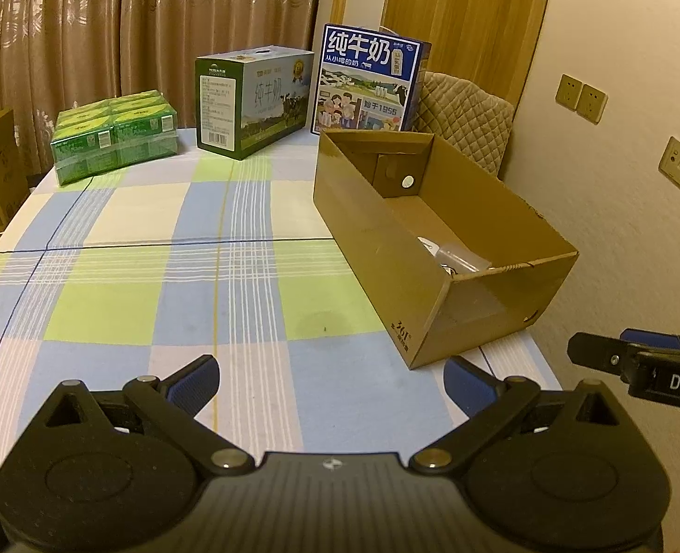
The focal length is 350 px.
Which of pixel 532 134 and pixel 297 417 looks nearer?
pixel 297 417

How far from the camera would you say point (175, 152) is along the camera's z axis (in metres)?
0.635

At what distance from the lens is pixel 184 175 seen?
23.04 inches

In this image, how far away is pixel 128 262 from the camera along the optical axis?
0.407 metres

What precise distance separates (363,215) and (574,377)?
843mm

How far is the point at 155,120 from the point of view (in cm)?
56.2

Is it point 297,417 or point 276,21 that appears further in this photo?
point 276,21

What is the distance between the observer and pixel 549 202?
0.867 meters

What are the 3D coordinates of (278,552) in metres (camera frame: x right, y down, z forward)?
(-0.009, 0.040, 0.038)

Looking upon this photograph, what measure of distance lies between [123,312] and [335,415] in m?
0.266

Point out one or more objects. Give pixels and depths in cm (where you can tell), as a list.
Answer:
- green milk case (253, 103): 60.2 cm
- clear plastic bag (458, 257)
- blue milk case (369, 80): 67.1 cm
- open brown cardboard box (383, 238): 36.2 cm

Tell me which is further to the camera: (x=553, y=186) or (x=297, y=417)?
(x=553, y=186)

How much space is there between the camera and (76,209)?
470 mm

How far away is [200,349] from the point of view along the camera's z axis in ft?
1.100

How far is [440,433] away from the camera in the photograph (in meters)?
0.304

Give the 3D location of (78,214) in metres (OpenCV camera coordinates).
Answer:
(-0.443, -0.105, 0.461)

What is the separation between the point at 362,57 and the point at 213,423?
2.375 feet

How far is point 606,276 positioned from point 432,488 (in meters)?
0.927
